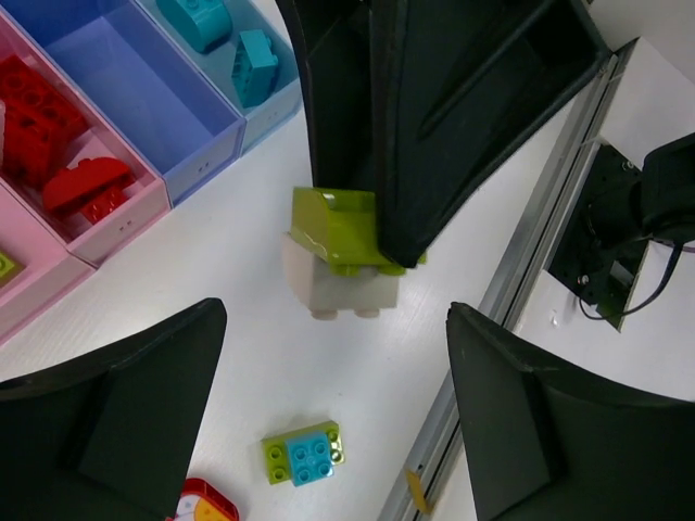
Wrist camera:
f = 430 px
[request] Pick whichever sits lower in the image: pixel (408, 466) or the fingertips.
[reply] pixel (408, 466)
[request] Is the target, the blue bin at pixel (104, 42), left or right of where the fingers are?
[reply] left
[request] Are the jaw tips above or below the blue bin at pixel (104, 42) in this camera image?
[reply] below
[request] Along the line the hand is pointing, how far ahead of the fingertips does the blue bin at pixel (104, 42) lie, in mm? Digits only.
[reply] 290
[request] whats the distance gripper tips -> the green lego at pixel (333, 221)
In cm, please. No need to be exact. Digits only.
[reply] 4
